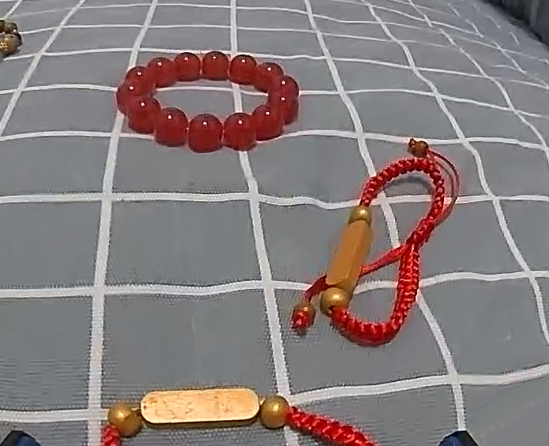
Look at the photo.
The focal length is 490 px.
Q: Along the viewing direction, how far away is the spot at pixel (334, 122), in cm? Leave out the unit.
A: 20.3
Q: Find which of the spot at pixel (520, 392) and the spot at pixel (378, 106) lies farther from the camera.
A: spot at pixel (378, 106)
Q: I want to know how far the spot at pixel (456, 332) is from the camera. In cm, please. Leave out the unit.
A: 14.1
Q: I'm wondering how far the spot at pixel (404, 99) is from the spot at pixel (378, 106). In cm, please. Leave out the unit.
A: 1.7
